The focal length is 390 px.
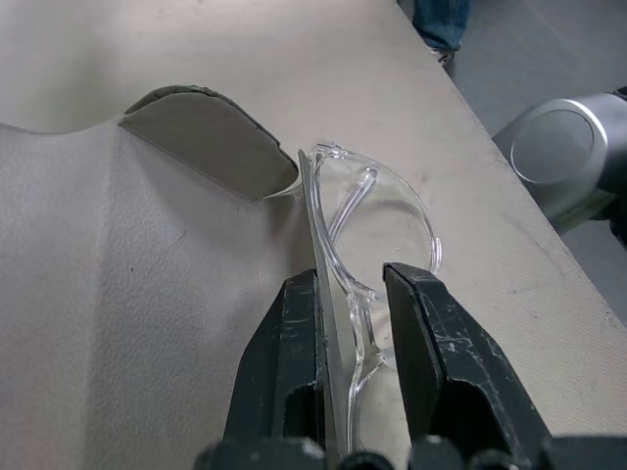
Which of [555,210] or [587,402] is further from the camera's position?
[555,210]

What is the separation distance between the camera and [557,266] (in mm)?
141

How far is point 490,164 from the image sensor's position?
16.3 cm

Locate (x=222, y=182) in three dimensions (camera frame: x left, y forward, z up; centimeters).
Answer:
(3.3, 14.4, 2.0)

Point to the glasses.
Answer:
[377, 220]

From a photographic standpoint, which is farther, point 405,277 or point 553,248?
point 553,248

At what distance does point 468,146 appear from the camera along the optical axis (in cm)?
16.9

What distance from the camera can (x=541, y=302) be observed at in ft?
0.45

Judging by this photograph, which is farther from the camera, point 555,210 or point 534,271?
point 555,210

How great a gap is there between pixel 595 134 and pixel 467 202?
0.16 m

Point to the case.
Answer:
(118, 293)

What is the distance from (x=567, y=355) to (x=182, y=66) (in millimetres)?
222

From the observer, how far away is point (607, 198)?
10.10 inches

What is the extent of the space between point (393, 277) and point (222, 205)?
67 mm

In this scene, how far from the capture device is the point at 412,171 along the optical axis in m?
0.17

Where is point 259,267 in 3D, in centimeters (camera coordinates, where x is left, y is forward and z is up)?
(2.0, 14.3, -1.2)

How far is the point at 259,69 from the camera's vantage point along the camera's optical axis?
203mm

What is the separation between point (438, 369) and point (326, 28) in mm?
201

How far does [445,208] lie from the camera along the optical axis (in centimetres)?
15.6
